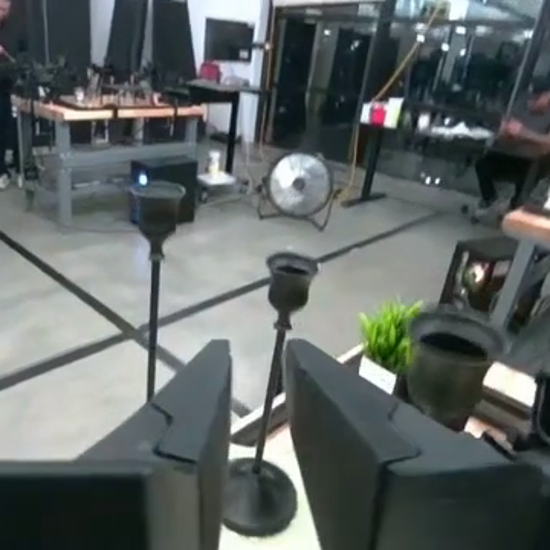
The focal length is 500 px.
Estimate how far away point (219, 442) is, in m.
0.075
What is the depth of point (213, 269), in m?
3.108
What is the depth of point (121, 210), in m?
4.005
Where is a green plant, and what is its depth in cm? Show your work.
Location: (387, 346)
Opposite edges: (380, 365), (391, 302)
Size in pixels = √((391 − 380)² + (365 − 302)²) = 64 px
Real size ≈ 9.2 cm
Depth = focal length × real size / size in pixels = 500 × 9.2 / 64 = 71.9 cm
